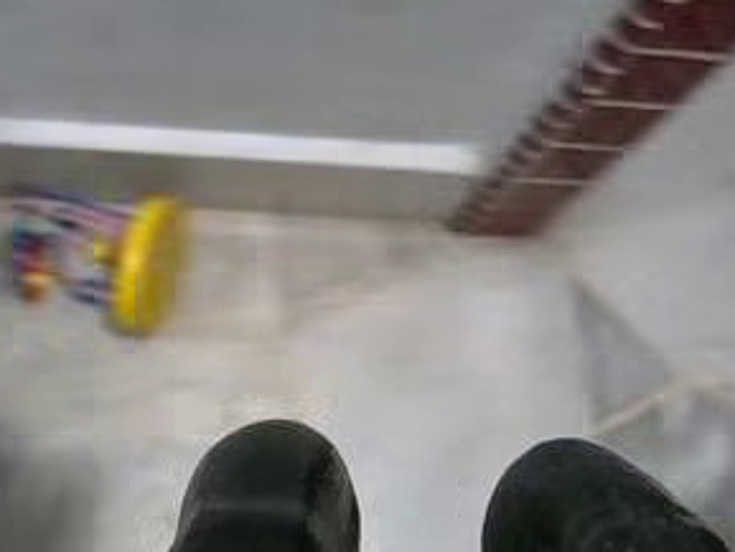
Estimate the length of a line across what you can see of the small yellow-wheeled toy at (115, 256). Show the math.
Physical size ≈ 11.2 cm
Edge pixels: (9, 232), (179, 272)
Apparent size = √((179 − 9)² + (272 − 232)²) = 175 px
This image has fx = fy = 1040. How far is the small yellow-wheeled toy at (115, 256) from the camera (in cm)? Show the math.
Distance from the camera = focal length × physical size ÷ apparent size = 1040 × 11.2 ÷ 175 = 66.6 cm
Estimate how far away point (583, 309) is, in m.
0.748
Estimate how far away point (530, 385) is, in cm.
72.7
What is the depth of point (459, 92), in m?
0.568
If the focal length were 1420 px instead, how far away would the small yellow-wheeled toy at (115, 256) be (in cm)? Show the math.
Distance from the camera = focal length × physical size ÷ apparent size = 1420 × 11.2 ÷ 175 = 90.9 cm
